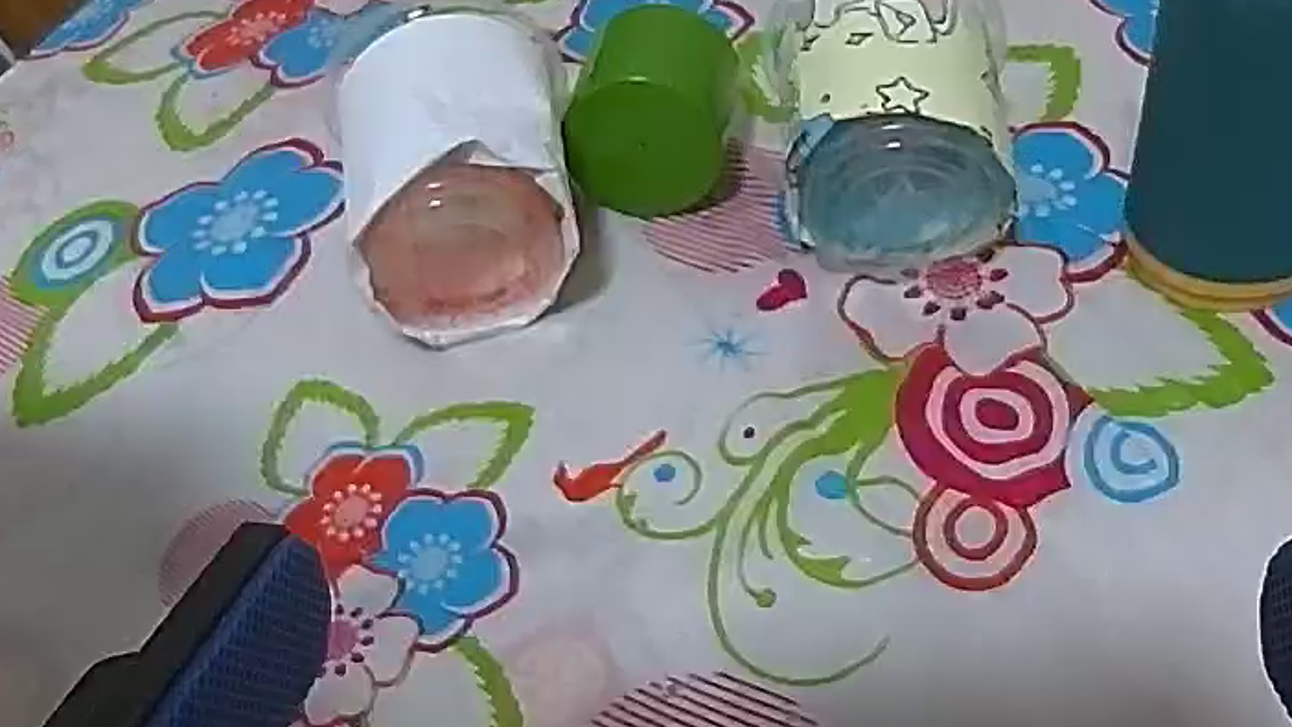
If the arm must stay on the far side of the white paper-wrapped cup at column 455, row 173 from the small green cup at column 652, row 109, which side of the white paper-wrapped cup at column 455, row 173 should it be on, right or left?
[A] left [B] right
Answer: A
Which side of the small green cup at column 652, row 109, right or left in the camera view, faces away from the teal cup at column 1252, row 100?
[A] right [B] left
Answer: B
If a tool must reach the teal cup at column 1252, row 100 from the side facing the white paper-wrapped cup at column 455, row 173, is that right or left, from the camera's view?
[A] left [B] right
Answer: A
